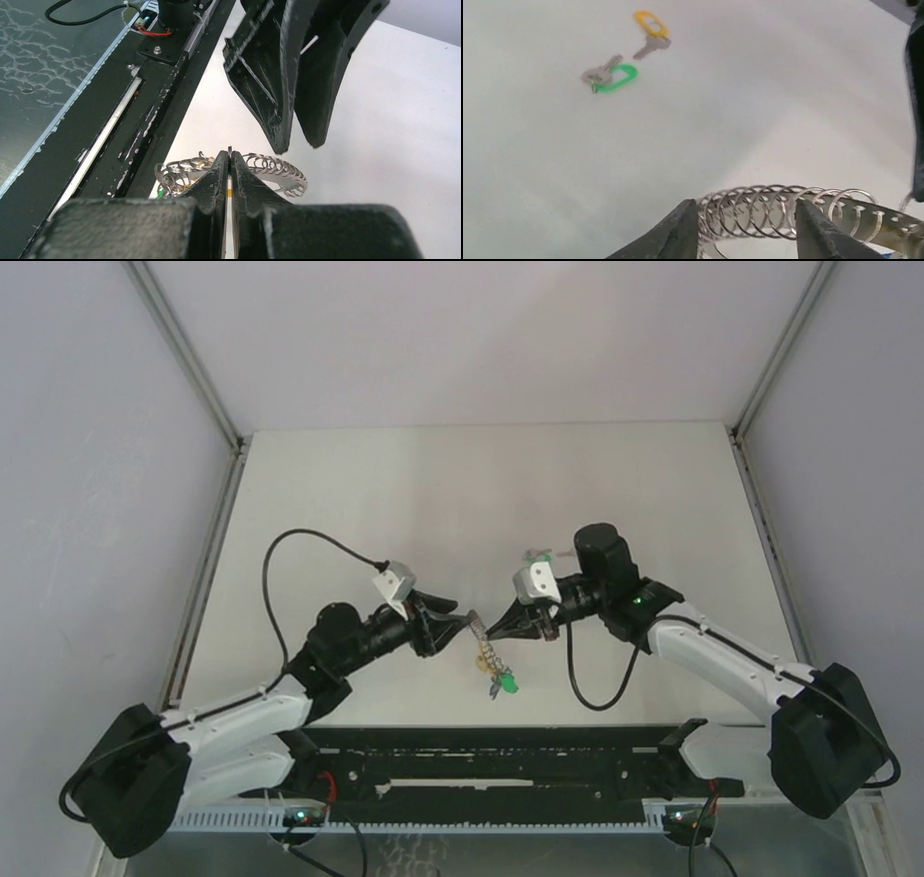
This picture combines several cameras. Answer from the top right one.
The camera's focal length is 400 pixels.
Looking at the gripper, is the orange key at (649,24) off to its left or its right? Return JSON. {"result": "left"}
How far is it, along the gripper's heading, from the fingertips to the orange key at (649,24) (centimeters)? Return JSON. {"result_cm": 32.6}
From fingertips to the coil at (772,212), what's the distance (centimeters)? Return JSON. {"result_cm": 2.0}
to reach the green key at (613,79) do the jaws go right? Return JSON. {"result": false}
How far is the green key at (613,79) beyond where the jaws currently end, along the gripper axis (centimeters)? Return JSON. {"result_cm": 22.6}
